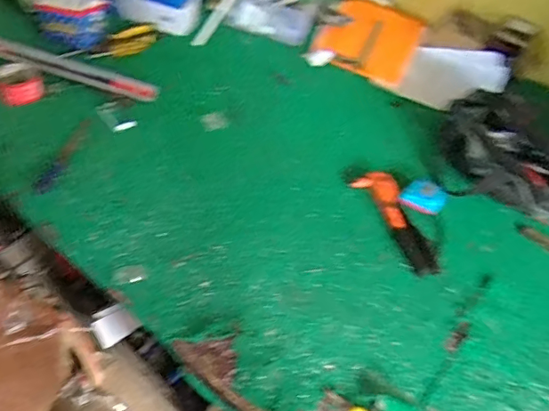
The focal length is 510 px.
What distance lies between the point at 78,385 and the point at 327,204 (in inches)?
33.71

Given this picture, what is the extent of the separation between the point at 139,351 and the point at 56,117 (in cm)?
64.9

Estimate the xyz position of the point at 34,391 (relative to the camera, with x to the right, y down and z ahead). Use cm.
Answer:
(-46.0, 35.7, 90.2)

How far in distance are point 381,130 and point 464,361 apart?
0.562 m

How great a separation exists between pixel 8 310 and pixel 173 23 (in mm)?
782

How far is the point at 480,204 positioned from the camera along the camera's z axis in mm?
1115

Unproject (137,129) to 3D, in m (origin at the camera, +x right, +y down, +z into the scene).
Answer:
(-0.296, -0.164, 1.083)

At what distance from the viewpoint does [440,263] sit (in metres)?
0.979

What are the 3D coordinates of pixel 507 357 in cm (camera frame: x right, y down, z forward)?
(39.1, 25.8, 88.8)

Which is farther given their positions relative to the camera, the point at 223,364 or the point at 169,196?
the point at 169,196

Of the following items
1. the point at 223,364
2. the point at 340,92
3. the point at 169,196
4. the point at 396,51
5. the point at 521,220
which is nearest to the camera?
the point at 223,364

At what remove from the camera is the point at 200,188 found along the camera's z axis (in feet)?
3.356

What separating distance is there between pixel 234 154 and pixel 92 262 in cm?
40.2

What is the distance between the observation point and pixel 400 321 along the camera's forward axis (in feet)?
2.892

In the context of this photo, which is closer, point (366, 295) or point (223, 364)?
point (223, 364)

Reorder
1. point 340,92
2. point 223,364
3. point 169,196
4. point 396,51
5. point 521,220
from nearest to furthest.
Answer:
point 223,364, point 169,196, point 521,220, point 340,92, point 396,51

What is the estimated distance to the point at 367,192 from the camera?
105.3 centimetres

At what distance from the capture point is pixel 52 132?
3.428 ft

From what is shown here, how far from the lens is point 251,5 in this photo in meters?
1.284

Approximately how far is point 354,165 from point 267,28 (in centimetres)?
45.7

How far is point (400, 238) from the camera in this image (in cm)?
99.7

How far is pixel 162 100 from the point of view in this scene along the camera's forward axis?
1141 millimetres

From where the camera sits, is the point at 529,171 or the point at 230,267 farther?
the point at 529,171
